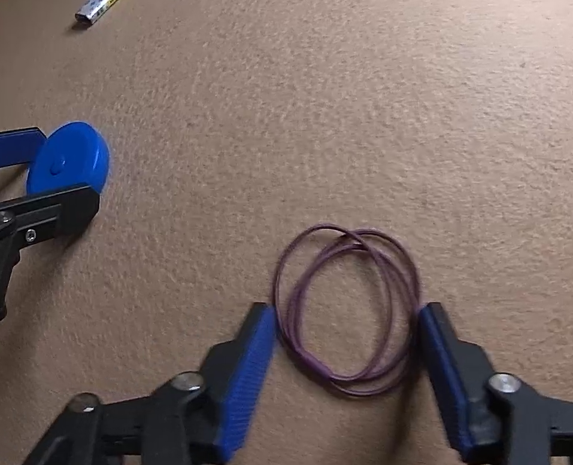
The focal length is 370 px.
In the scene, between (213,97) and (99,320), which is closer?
(99,320)

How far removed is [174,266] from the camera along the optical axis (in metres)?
0.140

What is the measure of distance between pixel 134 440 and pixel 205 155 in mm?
115

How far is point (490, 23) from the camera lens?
15.4 centimetres

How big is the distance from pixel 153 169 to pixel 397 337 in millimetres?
121

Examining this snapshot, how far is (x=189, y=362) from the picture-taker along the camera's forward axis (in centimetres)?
12.8

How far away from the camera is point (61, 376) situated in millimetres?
134

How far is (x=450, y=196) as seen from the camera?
5.13 inches

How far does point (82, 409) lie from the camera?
72 mm

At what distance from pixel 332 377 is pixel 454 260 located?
60 millimetres

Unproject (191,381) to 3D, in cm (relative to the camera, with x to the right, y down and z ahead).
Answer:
(-2.3, 3.5, 8.0)

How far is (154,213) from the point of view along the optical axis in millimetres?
149

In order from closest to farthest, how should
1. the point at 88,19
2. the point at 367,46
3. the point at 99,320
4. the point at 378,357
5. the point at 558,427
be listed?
1. the point at 558,427
2. the point at 378,357
3. the point at 99,320
4. the point at 367,46
5. the point at 88,19

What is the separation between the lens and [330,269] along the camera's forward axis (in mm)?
130

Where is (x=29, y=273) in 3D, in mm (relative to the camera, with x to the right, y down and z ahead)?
(-130, 21, 152)

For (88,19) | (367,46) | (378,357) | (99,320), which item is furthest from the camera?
(88,19)

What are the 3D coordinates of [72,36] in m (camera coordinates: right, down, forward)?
(-0.161, -0.135, 0.207)

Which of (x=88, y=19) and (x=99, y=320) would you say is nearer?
(x=99, y=320)

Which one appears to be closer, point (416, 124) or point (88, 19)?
point (416, 124)

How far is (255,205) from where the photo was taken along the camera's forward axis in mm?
142

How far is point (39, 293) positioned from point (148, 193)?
0.075 metres

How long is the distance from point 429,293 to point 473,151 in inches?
2.45

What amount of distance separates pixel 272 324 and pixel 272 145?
7.2cm
